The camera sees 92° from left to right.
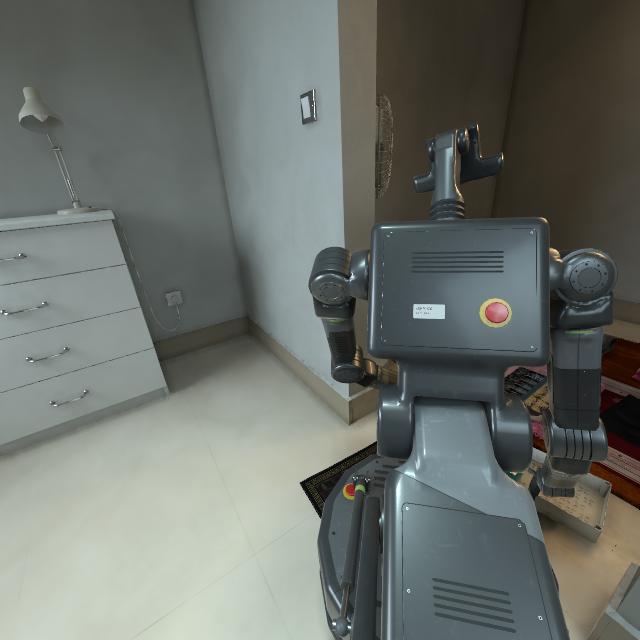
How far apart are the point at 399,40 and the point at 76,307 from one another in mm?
2112

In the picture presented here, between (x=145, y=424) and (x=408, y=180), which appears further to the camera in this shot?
(x=408, y=180)

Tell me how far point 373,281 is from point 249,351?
1661mm

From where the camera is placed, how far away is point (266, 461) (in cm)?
125.4

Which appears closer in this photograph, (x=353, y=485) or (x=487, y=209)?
(x=353, y=485)

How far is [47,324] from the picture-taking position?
1.288 meters

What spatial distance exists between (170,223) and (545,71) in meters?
2.693

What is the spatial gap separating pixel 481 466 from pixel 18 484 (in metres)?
1.690

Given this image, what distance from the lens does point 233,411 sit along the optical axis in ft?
5.057

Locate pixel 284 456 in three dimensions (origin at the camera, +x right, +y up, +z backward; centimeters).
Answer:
(-14.6, -56.2, -127.1)

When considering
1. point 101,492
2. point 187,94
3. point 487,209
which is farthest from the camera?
point 487,209

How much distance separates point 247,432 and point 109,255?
3.219ft

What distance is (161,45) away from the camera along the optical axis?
154.3cm

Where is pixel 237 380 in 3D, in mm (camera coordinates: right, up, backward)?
(-476, -349, -1781)

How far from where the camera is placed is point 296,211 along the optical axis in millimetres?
1284

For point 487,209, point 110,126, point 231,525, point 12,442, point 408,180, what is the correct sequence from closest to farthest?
point 231,525 → point 12,442 → point 110,126 → point 408,180 → point 487,209

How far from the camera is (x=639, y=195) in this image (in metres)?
1.908

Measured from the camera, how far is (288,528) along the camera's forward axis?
1008 mm

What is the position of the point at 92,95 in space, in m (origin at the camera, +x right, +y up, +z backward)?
(-1.080, 1.066, -1.465)

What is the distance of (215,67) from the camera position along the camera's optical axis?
5.094 ft

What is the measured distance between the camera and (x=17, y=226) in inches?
44.80

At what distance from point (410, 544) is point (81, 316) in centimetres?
151.9

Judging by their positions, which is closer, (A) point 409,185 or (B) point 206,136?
(B) point 206,136
